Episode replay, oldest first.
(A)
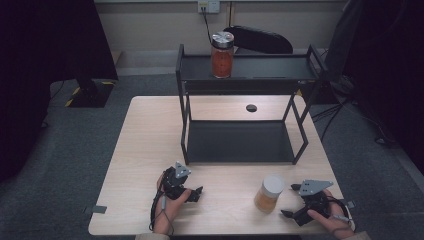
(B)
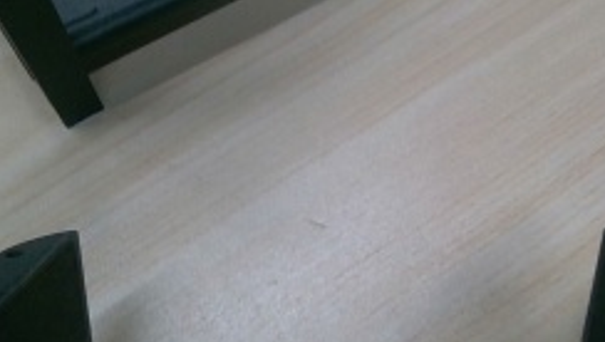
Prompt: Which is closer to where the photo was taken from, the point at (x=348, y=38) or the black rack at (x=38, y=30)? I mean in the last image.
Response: The black rack at (x=38, y=30).

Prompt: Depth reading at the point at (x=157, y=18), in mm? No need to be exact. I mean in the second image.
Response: 104 mm.

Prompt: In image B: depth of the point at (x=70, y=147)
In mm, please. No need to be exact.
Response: 105 mm.

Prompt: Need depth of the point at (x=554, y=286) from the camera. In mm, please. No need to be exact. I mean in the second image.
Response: 95 mm.

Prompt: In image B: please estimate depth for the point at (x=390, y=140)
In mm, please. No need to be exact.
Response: 109 mm.

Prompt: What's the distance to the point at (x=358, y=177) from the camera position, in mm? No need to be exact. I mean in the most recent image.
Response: 104 mm.

